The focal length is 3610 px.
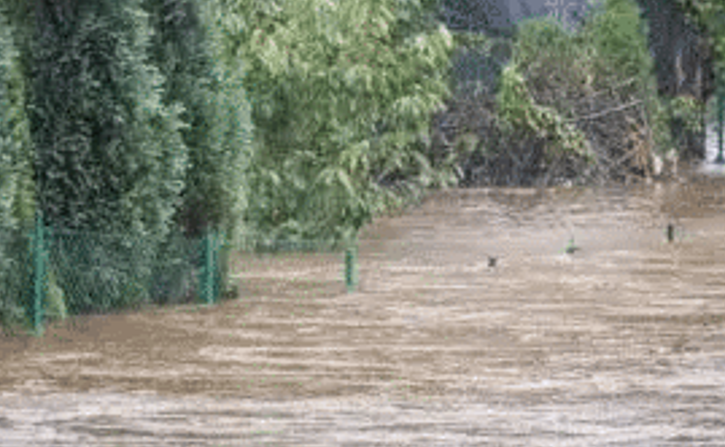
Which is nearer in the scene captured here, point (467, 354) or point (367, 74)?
point (467, 354)

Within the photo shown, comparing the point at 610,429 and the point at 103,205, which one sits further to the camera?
the point at 103,205

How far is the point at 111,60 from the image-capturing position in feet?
90.1

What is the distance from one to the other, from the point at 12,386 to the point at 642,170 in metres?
26.7

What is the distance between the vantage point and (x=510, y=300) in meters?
29.0

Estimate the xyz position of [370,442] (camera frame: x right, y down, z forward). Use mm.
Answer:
(41, 1112, 18330)

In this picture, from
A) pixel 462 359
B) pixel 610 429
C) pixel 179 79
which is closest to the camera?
pixel 610 429

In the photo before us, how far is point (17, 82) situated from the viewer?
2597 cm

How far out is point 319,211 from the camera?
33642 mm

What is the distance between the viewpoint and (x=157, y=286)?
28.4 metres

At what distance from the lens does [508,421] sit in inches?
768

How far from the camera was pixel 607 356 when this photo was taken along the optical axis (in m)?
23.7

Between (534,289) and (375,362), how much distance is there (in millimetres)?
6863

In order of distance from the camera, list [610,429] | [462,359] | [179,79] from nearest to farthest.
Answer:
[610,429] → [462,359] → [179,79]

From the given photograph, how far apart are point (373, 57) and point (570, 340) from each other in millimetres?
8695

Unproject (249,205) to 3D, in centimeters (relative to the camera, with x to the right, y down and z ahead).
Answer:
(-106, -16, 3371)

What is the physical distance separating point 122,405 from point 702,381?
12.0ft

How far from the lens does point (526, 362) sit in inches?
919

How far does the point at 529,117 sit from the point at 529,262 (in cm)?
1296

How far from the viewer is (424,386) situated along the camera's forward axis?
2174cm

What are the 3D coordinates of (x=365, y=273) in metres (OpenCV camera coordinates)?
(0.02, 0.44, 32.17)

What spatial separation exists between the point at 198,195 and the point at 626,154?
19.1m

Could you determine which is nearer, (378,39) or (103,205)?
(103,205)
